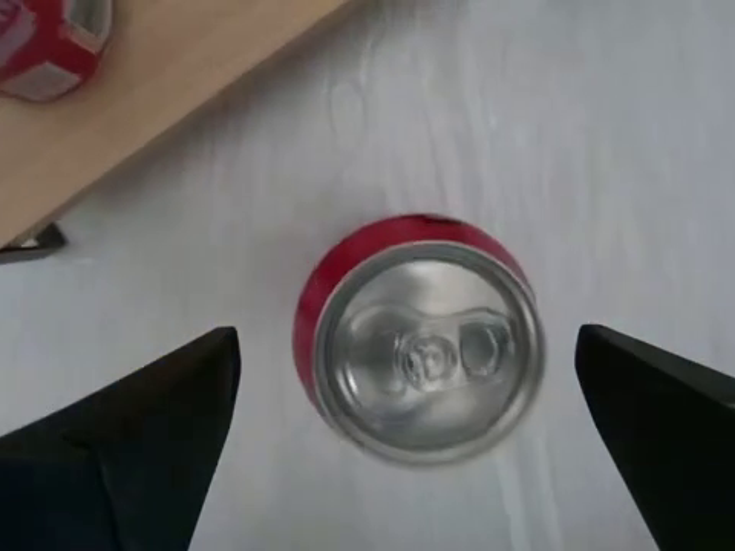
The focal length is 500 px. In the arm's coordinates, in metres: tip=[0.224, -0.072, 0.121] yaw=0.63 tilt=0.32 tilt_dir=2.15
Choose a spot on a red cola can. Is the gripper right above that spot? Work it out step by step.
Red cola can: at (420, 343)
Going straight down, the gripper lands at: (407, 356)
Offset right in the picture ~ 0.003 m
Offset up in the picture ~ 0.003 m
Picture right, in the arm's axes = (cos(yaw), sin(yaw)) = (cos(0.63), sin(0.63)) = (0.808, 0.589)
Picture up, in the arm's axes = (-sin(yaw), cos(yaw)) = (-0.589, 0.808)
Move = offset right * picture right + offset up * picture up = 0.003 * (0.808, 0.589) + 0.003 * (-0.589, 0.808) = (0.001, 0.004) m
Goal = tip + move = (0.224, -0.072) + (0.001, 0.004) = (0.225, -0.068) m
Distance to move = sqrt(0.001**2 + 0.004**2) = 0.004 m
Lined up (within 0.02 m)? 0.004 < 0.02, so yes
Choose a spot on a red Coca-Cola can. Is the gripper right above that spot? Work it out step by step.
Red Coca-Cola can: at (19, 48)
Going straight down, the gripper lands at: (407, 356)
Offset right in the picture ~ -0.100 m
Offset up in the picture ~ 0.077 m
Picture right, in the arm's axes = (cos(yaw), sin(yaw)) = (cos(0.63), sin(0.63)) = (0.808, 0.589)
Picture up, in the arm's axes = (-sin(yaw), cos(yaw)) = (-0.589, 0.808)
Move = offset right * picture right + offset up * picture up = -0.100 * (0.808, 0.589) + 0.077 * (-0.589, 0.808) = (-0.126, 0.003) m
Goal = tip + move = (0.224, -0.072) + (-0.126, 0.003) = (0.098, -0.069) m
Distance to move = sqrt((-0.126)**2 + 0.003**2) = 0.126 m
Lined up (within 0.02 m)? 0.126 >= 0.02, so no
